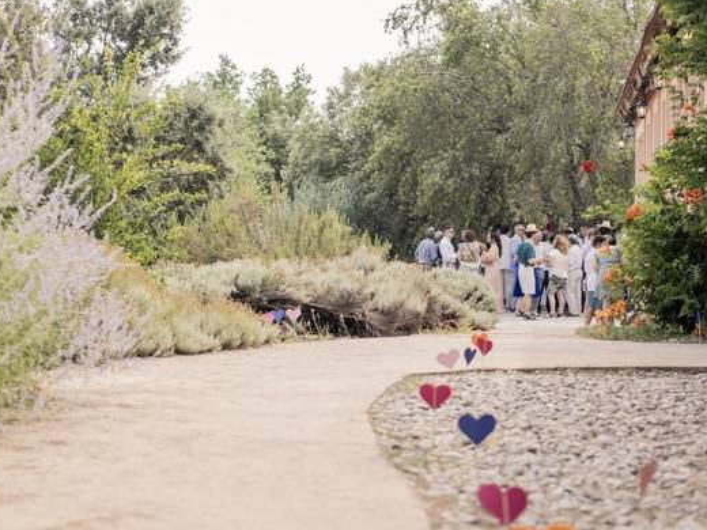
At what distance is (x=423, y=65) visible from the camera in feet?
112

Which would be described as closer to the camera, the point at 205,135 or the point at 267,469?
the point at 267,469

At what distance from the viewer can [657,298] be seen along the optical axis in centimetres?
1163

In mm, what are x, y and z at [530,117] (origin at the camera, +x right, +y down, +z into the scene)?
(4416, -3665, 31831)

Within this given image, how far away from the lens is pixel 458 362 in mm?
9080

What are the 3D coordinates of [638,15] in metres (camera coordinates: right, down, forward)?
(7.41, -6.48, 33.35)

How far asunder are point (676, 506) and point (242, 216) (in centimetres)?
1331

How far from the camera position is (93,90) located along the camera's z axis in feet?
42.1

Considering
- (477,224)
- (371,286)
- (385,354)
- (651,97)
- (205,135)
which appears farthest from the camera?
(477,224)

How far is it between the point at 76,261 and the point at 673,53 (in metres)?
7.15

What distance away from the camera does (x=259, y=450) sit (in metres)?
5.23

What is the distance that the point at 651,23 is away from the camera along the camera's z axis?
1496 cm

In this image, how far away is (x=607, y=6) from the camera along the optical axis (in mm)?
32425

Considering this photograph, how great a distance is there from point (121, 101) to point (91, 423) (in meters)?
6.95

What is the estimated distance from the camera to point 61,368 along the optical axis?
21.5 feet

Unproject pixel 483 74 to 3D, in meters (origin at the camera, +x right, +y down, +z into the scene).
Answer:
(3.39, -4.98, 33.47)

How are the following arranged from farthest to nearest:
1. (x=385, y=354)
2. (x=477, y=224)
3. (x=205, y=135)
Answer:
(x=477, y=224)
(x=205, y=135)
(x=385, y=354)

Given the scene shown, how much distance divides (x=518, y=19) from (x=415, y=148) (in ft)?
14.6

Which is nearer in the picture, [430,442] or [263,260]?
[430,442]

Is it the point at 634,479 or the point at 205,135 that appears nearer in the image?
the point at 634,479

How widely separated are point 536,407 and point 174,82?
23.1 meters

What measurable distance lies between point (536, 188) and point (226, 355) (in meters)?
23.8

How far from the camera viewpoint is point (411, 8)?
35771mm
